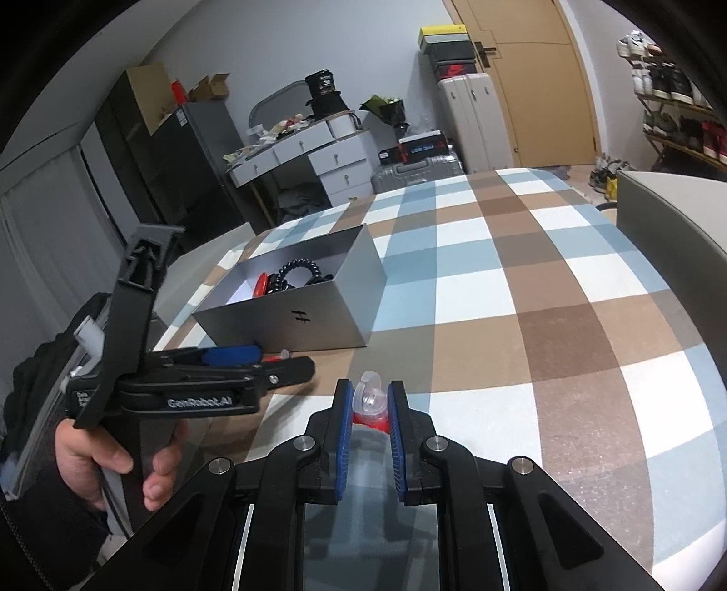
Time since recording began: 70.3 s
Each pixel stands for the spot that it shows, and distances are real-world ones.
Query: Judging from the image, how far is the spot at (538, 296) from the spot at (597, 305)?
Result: 5.1 centimetres
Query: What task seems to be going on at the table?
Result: Picking up small items with grippers, perhaps to sort into a box
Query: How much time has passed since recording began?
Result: 70.3 seconds have passed since recording began.
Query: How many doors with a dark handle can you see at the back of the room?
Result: One
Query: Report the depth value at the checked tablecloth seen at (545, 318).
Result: 17.4 centimetres
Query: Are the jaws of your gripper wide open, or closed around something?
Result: Closed around something
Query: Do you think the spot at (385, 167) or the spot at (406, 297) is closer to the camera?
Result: the spot at (406, 297)
